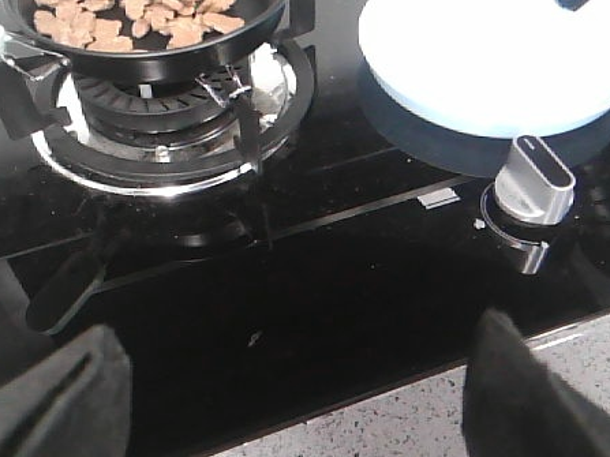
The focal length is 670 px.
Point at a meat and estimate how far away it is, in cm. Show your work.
Position in the image: (167, 4)
Edge pixels: (36, 0), (235, 0)
Apparent size = 235 - 36 = 199 px
Real size ≈ 11.7 cm
Depth = focal length · real size / apparent size = 670 · 11.7 / 199 = 39.4 cm
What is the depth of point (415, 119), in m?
0.43
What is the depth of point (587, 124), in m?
0.42
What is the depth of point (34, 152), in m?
0.42
